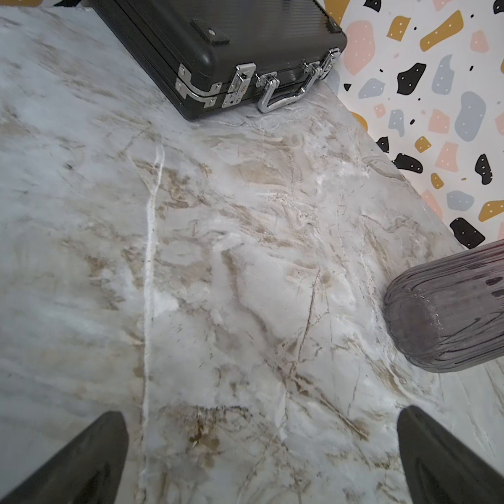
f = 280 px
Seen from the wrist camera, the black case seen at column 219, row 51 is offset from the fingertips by 3.4 centimeters left.
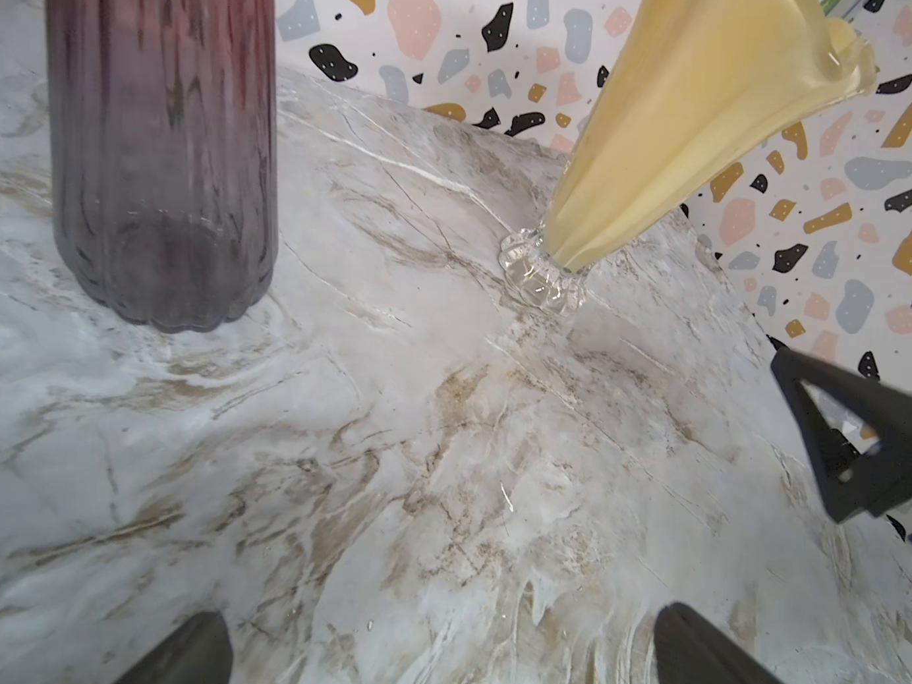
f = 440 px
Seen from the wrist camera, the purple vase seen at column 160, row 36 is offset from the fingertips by 9.2 centimeters left.
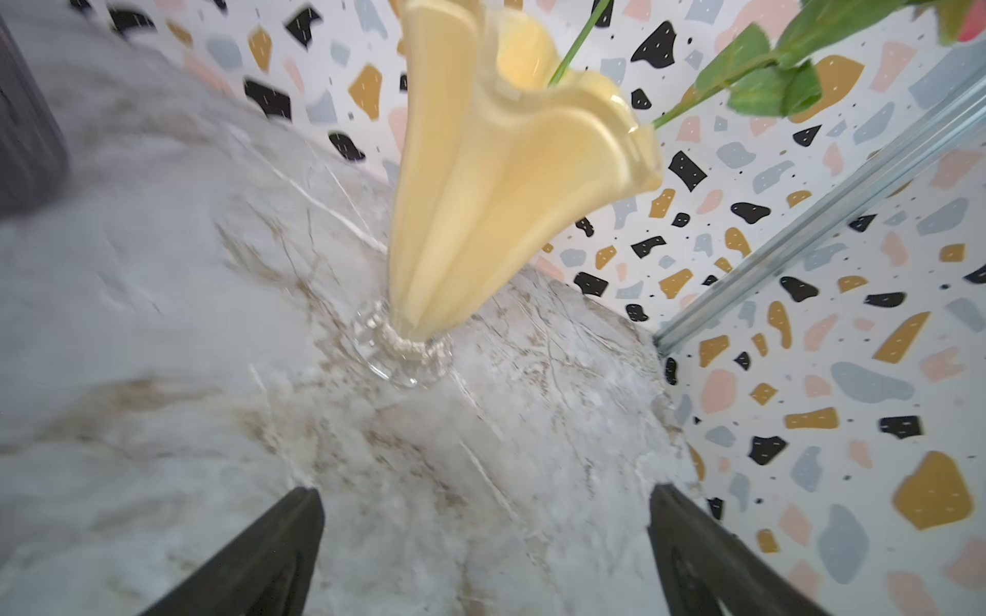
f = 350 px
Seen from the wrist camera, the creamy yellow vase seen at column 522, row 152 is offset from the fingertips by 1.3 centimeters right.
